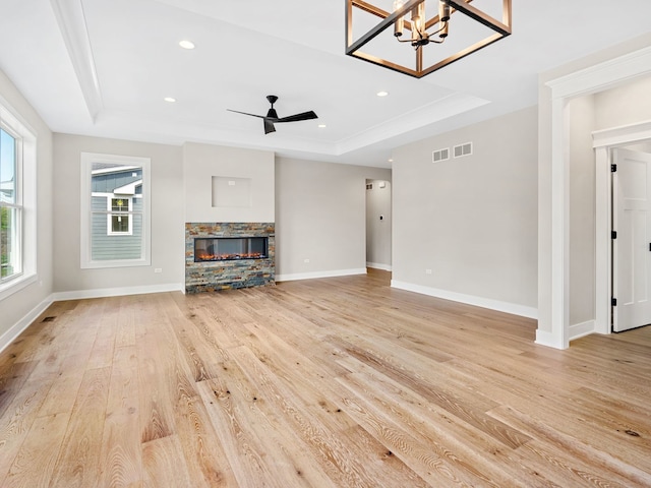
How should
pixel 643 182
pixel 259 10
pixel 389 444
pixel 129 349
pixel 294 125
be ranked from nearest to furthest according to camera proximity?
pixel 389 444 → pixel 259 10 → pixel 129 349 → pixel 643 182 → pixel 294 125

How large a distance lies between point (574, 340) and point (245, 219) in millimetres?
5521

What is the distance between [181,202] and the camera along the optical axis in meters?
6.56

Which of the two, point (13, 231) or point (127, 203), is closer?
point (13, 231)

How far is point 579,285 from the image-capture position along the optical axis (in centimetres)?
367

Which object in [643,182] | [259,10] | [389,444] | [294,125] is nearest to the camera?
[389,444]

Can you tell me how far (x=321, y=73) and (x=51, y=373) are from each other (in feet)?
12.8

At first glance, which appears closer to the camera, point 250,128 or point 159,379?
point 159,379

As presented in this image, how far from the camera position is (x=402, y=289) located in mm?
6531

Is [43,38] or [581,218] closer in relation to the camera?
[43,38]

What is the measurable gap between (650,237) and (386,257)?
19.2 feet

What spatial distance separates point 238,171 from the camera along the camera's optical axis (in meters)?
6.73

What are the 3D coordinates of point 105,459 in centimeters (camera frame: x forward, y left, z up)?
(173, 112, -109)

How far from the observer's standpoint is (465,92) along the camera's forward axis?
396 cm

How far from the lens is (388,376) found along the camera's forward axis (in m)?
2.72

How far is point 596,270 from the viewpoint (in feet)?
12.5

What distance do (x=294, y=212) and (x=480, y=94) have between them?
183 inches

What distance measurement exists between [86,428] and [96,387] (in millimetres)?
603

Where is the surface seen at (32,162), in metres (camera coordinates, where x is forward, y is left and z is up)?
(4.48, 3.86, 1.08)

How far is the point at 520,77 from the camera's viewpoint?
11.8 feet

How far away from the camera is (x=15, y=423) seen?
80.7 inches

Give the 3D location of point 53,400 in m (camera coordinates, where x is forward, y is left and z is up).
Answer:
(2.35, 1.87, -1.07)

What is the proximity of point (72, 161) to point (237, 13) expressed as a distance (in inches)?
190
